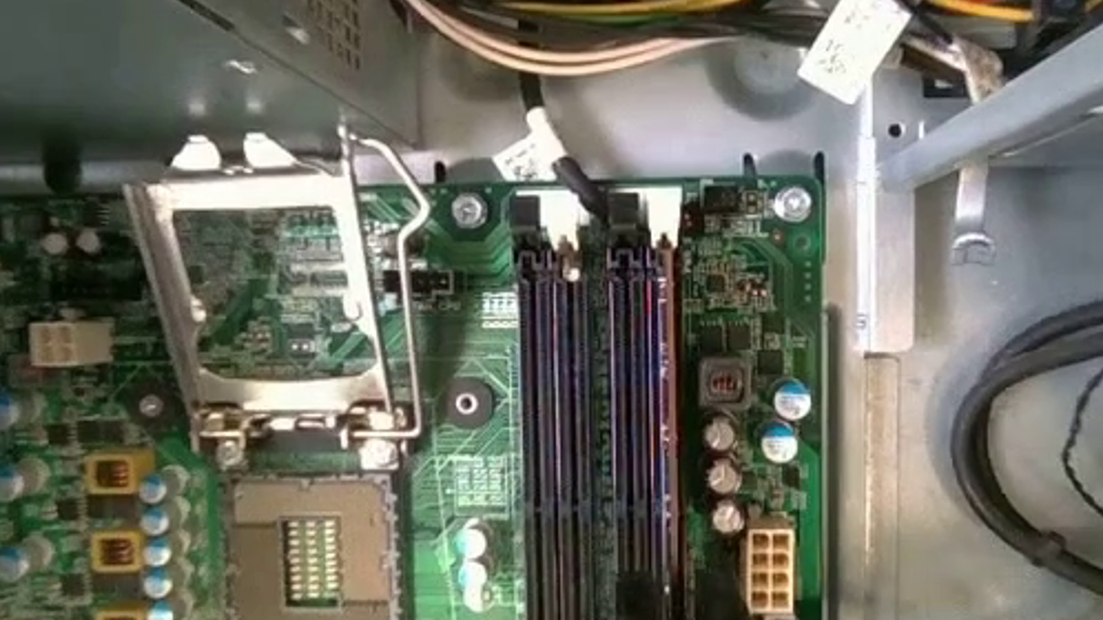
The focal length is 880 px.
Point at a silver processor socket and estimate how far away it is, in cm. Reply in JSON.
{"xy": [304, 563], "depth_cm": 20.3}
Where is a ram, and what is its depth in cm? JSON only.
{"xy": [674, 488], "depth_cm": 18.7}
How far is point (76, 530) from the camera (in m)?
0.20
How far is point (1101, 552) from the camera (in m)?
0.21
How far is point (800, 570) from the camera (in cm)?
19.9
